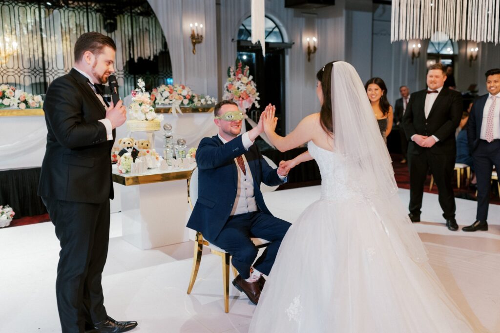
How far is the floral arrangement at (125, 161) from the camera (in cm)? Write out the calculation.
Opposite edges: (124, 153), (124, 173)
Real size ≈ 18.5 cm
Size in pixels = 173 - 153 = 20 px
Focal length ≈ 500 px
Depth = focal length * real size / size in pixels = 500 * 18.5 / 20 = 462.5 cm
